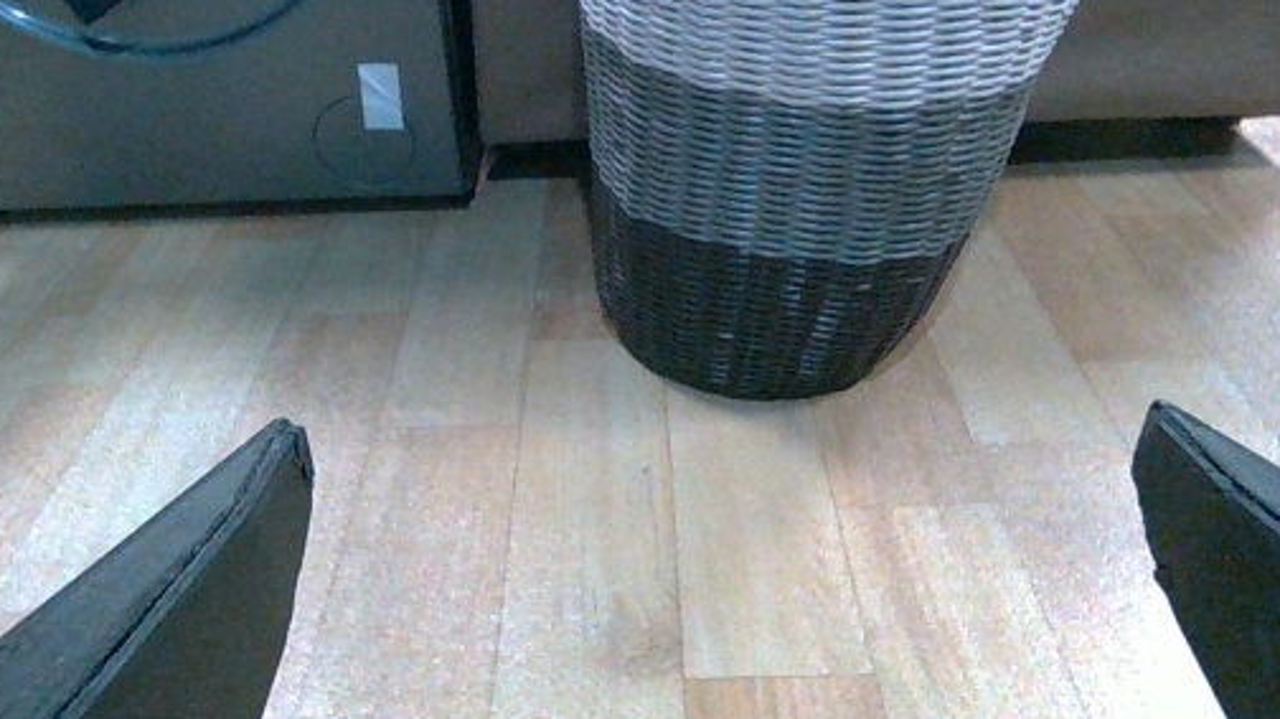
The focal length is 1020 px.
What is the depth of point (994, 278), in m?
0.999
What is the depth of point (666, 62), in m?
0.731
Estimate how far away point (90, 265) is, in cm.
106.6
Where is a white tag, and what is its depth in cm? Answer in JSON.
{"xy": [377, 77], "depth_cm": 100.7}
